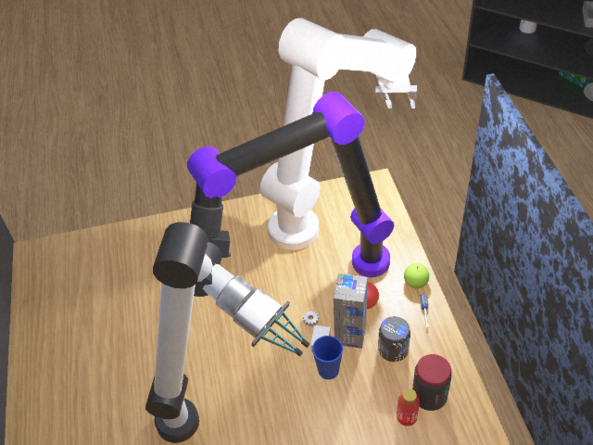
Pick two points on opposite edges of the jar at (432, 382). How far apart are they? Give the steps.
True span ≈ 8.0 cm
Endpoints: (413, 380), (450, 384)
Span in the image = √((450 - 413)² + (384 - 380)²) = 37 px
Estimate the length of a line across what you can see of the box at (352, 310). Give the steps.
True span ≈ 7.5 cm
Endpoints: (333, 310), (366, 311)
Span in the image = √((366 - 333)² + (311 - 310)²) = 33 px
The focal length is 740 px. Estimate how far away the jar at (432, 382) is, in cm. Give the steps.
Distance from the camera = focal length · true span / span in the image = 740 · 8.0 / 37 = 160.0 cm
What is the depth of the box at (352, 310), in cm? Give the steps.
Distance from the camera = focal length · true span / span in the image = 740 · 7.5 / 33 = 168.2 cm
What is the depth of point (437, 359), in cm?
165.3
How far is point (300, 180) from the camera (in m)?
1.91
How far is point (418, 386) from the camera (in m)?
1.65
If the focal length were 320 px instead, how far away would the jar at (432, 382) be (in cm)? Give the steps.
Distance from the camera = focal length · true span / span in the image = 320 · 8.0 / 37 = 69.2 cm
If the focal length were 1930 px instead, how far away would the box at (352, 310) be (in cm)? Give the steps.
Distance from the camera = focal length · true span / span in the image = 1930 · 7.5 / 33 = 438.6 cm
